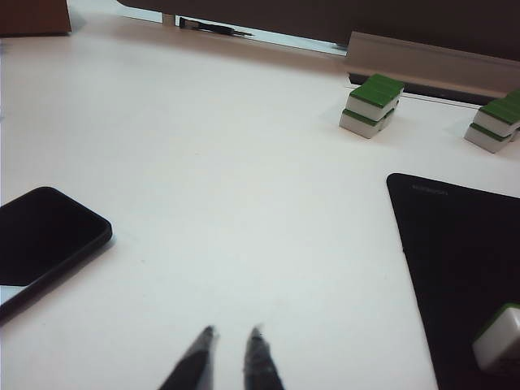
1. Sideways adjustment for the black phone located at <49, 231>? (in inches)
5.4 inches left
2. What's the remaining forward stroke to the black phone located at <49, 231>? (in inches)
5.4 inches
